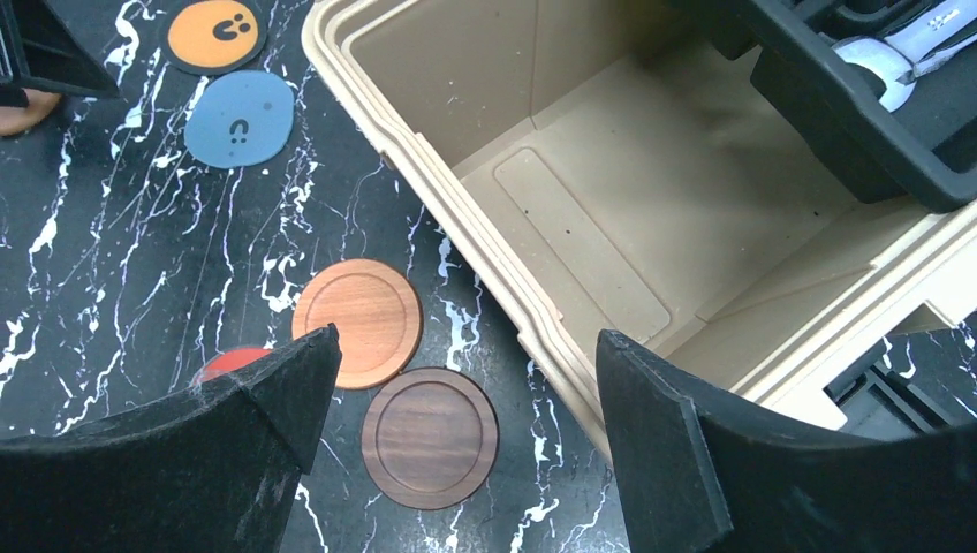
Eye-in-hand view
The black inner tray near (876,127) and the orange-brown coaster near (357,323) sit about 29.5 cm from each other.
The dark brown coaster near (429,438) measures 8.9 cm across.
